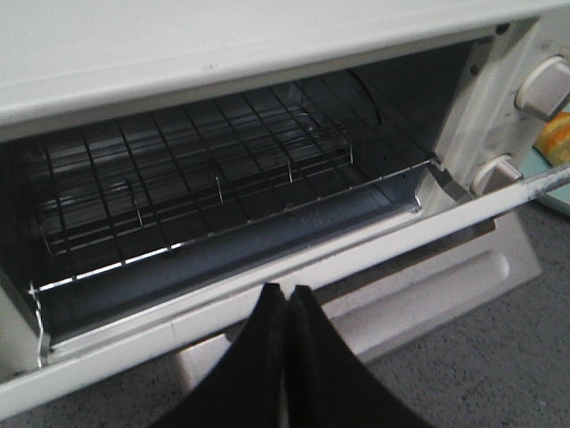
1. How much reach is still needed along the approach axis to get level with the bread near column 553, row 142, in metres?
0.283 m.
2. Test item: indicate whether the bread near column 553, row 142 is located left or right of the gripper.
From what I can see, right.
